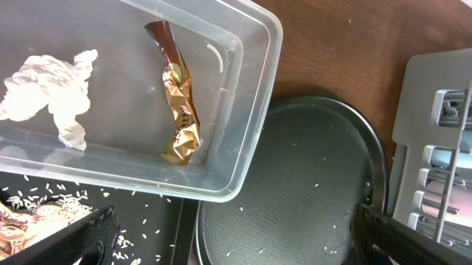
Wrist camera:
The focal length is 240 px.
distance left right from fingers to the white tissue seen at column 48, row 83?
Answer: 167mm to the left
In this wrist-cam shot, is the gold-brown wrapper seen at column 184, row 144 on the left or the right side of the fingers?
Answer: left
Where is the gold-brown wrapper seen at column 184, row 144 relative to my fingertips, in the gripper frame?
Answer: 59mm to the left, 62mm down, 172mm forward
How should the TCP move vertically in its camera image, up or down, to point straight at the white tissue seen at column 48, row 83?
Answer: up
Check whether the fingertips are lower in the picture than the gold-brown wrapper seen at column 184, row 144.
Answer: yes
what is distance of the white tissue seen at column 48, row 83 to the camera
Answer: 211mm
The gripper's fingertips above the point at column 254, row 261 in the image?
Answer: yes
